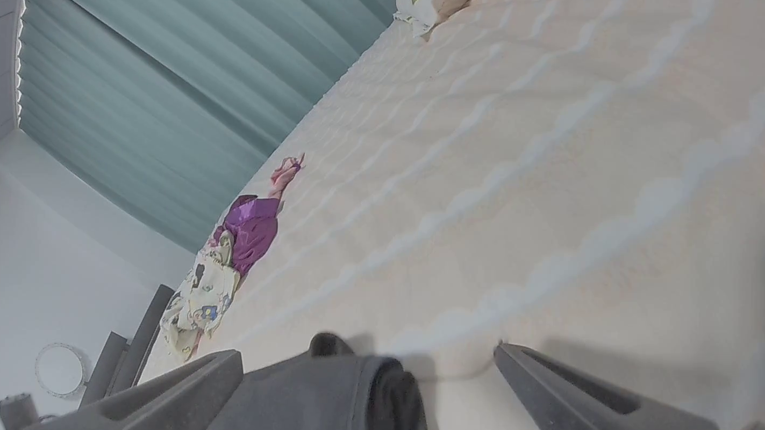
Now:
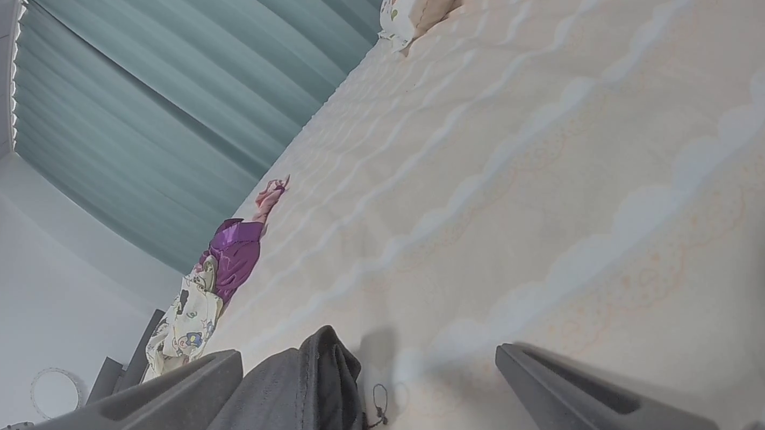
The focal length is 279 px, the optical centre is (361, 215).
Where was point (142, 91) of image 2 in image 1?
[150, 66]
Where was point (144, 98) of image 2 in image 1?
[152, 74]
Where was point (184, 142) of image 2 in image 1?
[191, 118]
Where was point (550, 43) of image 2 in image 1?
[576, 45]
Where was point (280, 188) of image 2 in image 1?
[295, 166]
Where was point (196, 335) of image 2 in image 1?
[212, 308]
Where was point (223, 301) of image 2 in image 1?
[240, 275]
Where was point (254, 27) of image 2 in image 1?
[266, 3]
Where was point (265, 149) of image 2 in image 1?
[274, 124]
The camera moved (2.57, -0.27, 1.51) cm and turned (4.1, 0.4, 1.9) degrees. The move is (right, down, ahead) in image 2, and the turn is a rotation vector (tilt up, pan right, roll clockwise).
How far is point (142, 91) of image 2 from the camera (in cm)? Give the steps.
In image 1: (150, 66)
Lens distortion: too large to triangulate
Depth ≈ 144.4 cm
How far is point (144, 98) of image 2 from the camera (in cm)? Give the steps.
In image 1: (152, 74)
Lens distortion: too large to triangulate
Depth ≈ 147.5 cm
